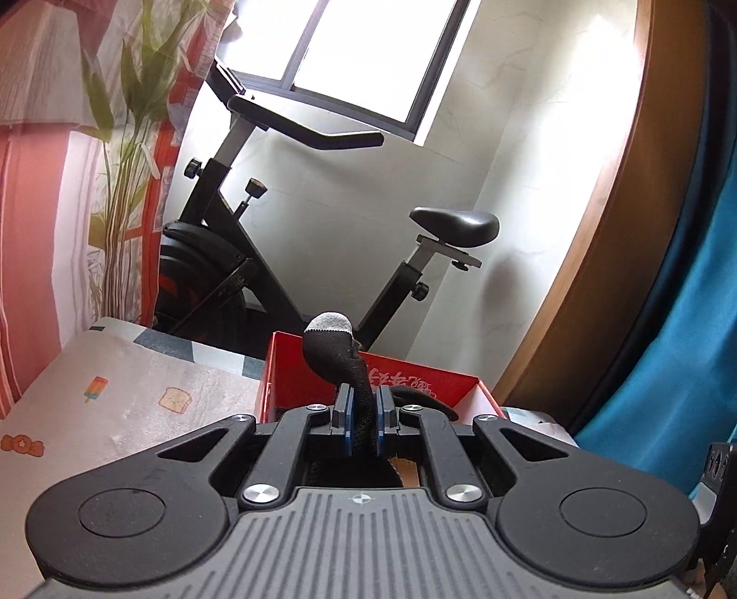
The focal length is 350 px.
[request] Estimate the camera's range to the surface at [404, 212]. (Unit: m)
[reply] Somewhere near 1.120 m.
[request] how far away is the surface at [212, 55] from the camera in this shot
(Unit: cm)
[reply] Around 50.7 cm.
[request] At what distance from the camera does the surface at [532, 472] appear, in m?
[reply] Depth: 0.060 m.
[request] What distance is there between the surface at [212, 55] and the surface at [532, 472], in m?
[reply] 0.785 m or so.
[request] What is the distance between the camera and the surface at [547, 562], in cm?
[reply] Estimated at 3.6 cm.
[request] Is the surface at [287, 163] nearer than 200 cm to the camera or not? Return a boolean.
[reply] True
